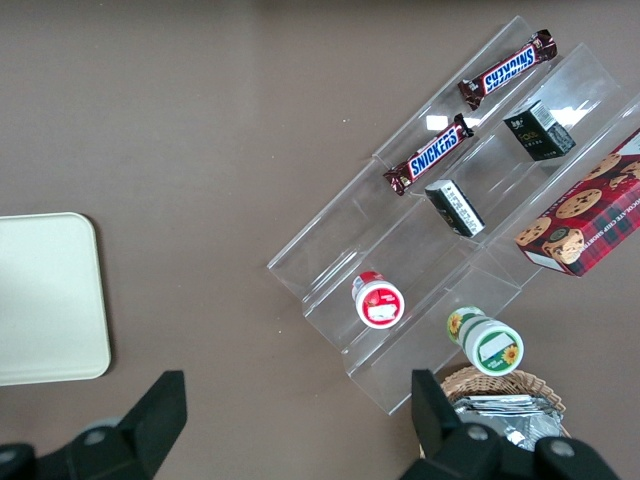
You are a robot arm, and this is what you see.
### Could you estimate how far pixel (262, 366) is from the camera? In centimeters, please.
~61.9 cm

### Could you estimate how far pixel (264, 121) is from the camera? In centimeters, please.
~57.7 cm

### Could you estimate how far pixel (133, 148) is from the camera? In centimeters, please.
~57.4 cm

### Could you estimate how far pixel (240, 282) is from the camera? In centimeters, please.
~60.4 cm

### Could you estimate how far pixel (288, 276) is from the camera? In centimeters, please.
~60.3 cm

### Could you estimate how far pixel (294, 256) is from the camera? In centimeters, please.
~60.1 cm

